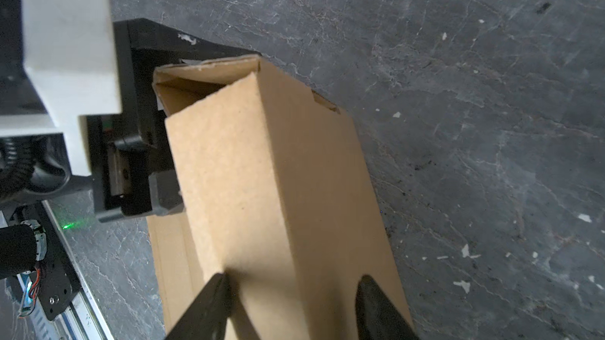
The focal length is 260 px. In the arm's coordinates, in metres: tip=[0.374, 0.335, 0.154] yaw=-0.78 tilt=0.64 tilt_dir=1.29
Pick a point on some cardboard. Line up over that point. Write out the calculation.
Cardboard: at (280, 222)
Spot straight below the gripper: (291, 286)
Gap right in the picture ≈ 0.002 m
Gap up in the picture ≈ 0.025 m
Picture right, in the arm's axes = (cos(yaw), sin(yaw)) = (cos(-0.78), sin(-0.78)) = (0.711, -0.703)
Picture up, in the arm's axes = (-sin(yaw), cos(yaw)) = (0.703, 0.711)
Move = gap right × picture right + gap up × picture up = 0.002 × (0.711, -0.703) + 0.025 × (0.703, 0.711) = (0.019, 0.016) m
New position = tip + move = (0.374, 0.335) + (0.019, 0.016) = (0.393, 0.351) m
Distance to move = √(0.019² + 0.016²) = 0.025 m
Lined up before moving (within 0.02 m)? 0.025 ≥ 0.02, so no
